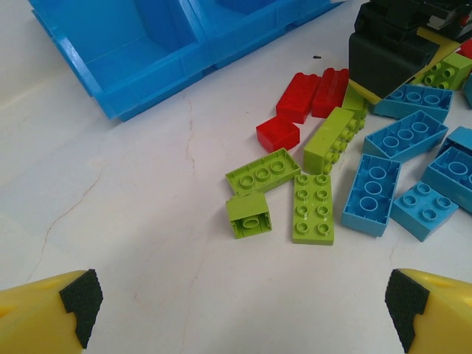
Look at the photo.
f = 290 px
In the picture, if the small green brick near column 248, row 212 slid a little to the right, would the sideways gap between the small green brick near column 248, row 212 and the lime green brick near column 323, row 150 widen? No.
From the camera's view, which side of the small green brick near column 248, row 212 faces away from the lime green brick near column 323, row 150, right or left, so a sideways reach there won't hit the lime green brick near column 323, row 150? Left.
